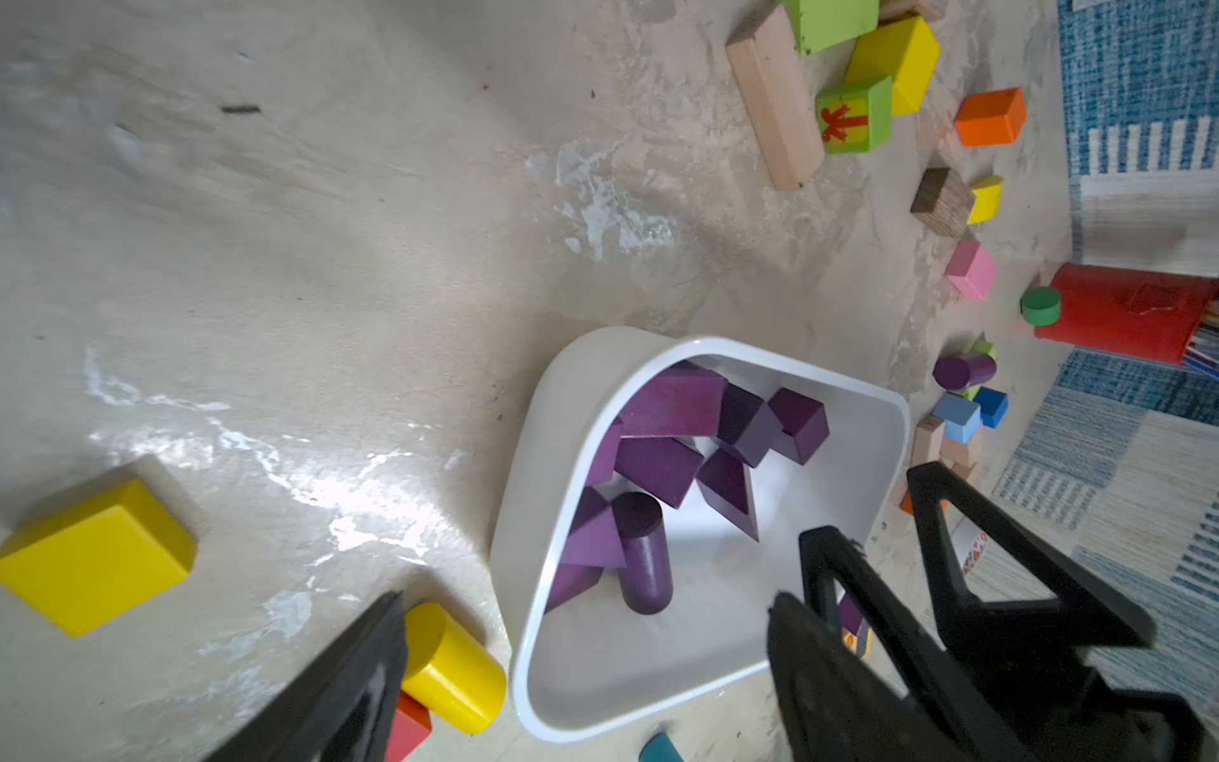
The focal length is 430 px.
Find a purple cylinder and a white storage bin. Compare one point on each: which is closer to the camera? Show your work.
Purple cylinder: pixel (645, 580), depth: about 22.3 cm
White storage bin: pixel (607, 665), depth: about 20.2 cm
Depths: 20.2 < 22.3
Closer: white storage bin
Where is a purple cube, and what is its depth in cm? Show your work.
Pixel: (802, 414)
Opposite edges: (781, 454), (809, 398)
Apparent span = sqrt((809 - 781)^2 + (454 - 398)^2) = 63 px
Actual span: about 3.8 cm
Distance = focal length * actual span / apparent span = 430 * 3.8 / 63 = 25.9 cm
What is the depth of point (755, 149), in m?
0.216
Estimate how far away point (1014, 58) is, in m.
0.317
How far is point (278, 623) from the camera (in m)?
0.164
